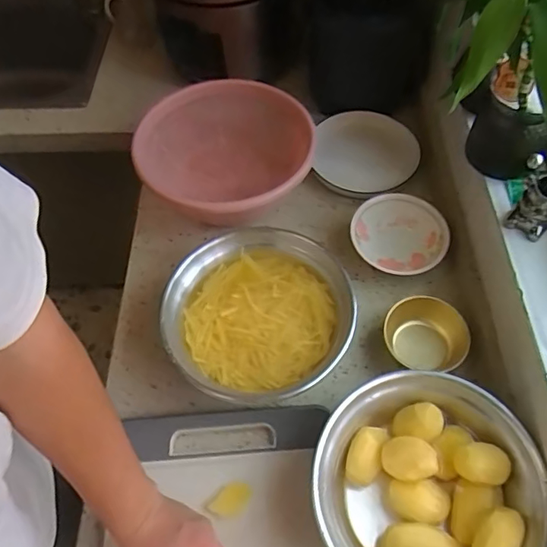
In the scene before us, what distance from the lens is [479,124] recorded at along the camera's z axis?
0.691m

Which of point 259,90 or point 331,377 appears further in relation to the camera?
point 259,90

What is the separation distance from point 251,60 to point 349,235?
1.843 feet

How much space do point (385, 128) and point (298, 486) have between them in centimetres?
62.8

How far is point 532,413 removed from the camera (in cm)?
57.3

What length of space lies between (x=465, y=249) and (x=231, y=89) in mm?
473

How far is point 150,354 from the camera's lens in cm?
74.0

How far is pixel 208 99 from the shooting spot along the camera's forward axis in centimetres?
88.0

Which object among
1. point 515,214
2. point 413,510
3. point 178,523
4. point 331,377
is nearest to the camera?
point 178,523

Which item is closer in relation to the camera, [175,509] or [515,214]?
[175,509]

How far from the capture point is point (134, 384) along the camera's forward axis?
0.706 metres

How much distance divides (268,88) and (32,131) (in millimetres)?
491

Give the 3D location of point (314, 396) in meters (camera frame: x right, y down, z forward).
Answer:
(0.058, 0.169, 0.688)

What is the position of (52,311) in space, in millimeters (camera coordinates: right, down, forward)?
(-175, 30, 409)

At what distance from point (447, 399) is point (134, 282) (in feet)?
1.597

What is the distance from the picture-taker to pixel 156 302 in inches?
30.54

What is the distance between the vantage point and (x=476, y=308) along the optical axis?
0.705 meters

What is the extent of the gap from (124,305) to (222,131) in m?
0.353

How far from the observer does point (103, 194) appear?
1.028 meters

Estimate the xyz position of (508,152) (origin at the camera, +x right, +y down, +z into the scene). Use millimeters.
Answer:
(321, -165, 660)

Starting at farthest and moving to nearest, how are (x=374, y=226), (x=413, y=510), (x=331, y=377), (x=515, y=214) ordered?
(x=374, y=226) → (x=331, y=377) → (x=515, y=214) → (x=413, y=510)

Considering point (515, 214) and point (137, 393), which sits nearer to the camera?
point (515, 214)

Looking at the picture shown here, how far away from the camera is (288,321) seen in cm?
69.3
